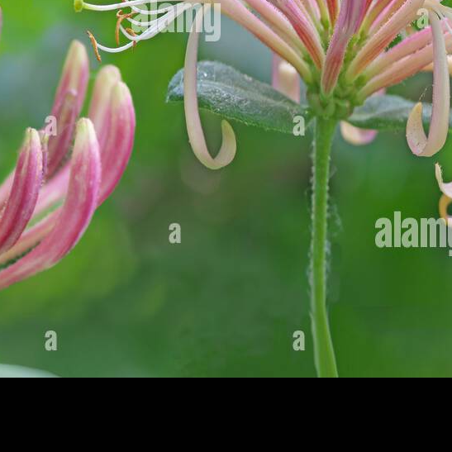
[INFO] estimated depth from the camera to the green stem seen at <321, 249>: 284 mm
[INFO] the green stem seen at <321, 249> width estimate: 3 mm
